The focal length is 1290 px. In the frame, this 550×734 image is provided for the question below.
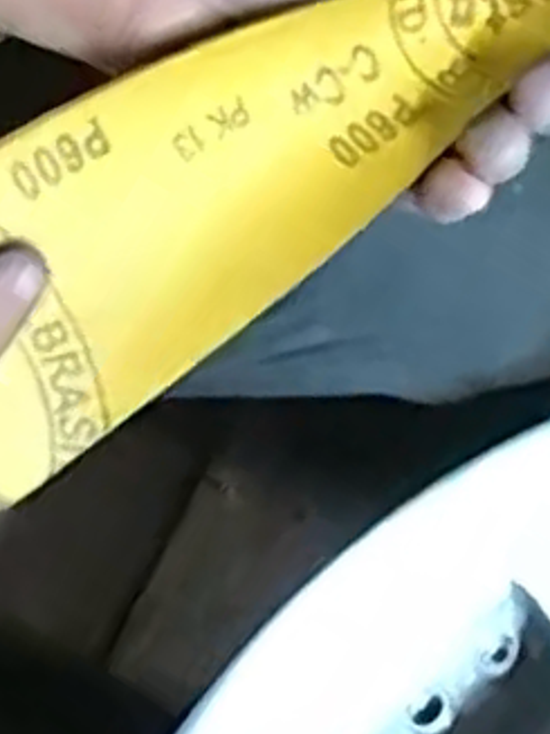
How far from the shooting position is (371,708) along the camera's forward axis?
494 mm

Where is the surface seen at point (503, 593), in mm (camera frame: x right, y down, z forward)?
(88, 87, 497)

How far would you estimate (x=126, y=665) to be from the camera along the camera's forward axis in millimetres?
891

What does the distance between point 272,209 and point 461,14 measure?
0.241 feet

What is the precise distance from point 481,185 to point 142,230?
0.268ft

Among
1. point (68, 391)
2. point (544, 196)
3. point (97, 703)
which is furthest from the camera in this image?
point (97, 703)

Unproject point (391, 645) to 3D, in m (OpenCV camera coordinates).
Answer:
(0.045, 0.107, 0.496)

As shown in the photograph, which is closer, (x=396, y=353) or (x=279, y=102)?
(x=279, y=102)

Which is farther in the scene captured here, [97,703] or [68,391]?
[97,703]

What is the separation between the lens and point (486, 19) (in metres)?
0.335

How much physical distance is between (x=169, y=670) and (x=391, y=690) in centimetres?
42.5

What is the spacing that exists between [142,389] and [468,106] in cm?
10.9

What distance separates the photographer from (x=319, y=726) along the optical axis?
0.490 metres

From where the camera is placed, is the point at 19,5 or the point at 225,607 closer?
the point at 19,5

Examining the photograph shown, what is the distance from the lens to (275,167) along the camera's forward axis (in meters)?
0.321

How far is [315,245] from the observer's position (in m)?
0.319

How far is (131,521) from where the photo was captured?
36.51 inches

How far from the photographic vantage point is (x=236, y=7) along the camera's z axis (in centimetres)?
30.9

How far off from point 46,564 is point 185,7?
0.651 m

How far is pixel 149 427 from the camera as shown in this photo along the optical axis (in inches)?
37.06

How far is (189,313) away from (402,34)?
91mm

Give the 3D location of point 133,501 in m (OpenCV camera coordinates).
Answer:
(-0.102, 0.097, 0.932)

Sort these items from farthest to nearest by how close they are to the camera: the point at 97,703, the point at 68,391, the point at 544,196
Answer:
1. the point at 97,703
2. the point at 544,196
3. the point at 68,391
